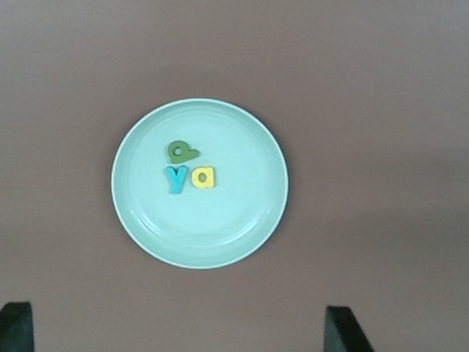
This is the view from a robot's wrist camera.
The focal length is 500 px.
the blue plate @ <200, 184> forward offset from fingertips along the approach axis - 41.0 centimeters
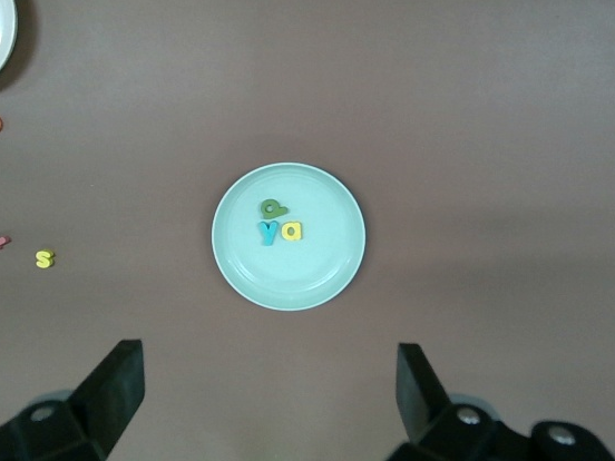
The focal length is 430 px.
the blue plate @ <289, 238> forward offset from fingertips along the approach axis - 41.0 centimeters
